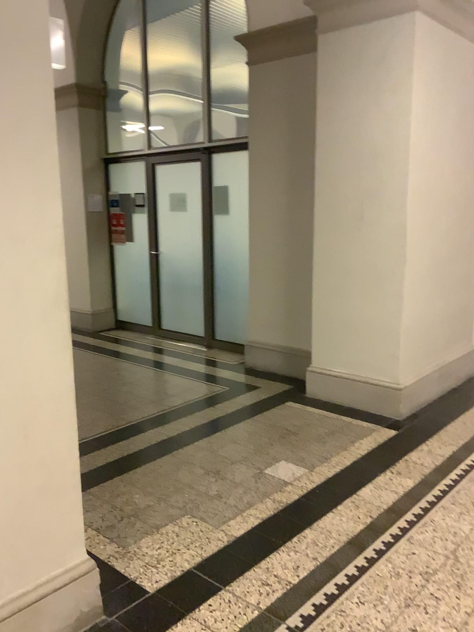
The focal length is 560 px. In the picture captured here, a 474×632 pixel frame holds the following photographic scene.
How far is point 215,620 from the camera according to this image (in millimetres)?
2104

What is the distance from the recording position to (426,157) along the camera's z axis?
3941 mm

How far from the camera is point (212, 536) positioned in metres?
2.64

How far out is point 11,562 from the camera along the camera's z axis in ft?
6.12

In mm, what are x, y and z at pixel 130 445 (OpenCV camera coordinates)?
(-688, 842, 3631)

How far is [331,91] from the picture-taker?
13.6ft

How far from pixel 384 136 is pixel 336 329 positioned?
4.82ft

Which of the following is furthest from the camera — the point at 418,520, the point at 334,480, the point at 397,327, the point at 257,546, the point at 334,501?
the point at 397,327

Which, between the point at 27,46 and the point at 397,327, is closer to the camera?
the point at 27,46

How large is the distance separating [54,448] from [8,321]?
481 millimetres

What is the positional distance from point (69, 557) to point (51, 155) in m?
1.42

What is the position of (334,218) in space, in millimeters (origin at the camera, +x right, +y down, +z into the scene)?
(742, -742, 4292)

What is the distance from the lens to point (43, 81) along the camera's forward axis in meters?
1.73

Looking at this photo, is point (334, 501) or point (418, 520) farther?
point (334, 501)

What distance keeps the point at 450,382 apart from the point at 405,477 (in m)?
1.71

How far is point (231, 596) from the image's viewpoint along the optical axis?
2.22m

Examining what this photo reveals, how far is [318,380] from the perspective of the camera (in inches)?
179

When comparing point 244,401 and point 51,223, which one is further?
point 244,401

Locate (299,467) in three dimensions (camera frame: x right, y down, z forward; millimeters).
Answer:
(375, 901, 3355)

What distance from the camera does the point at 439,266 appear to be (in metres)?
4.35

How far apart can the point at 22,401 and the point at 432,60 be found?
3493 millimetres

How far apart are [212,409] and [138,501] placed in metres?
1.42

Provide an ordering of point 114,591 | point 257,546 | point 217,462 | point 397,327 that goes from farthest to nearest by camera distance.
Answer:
point 397,327 → point 217,462 → point 257,546 → point 114,591
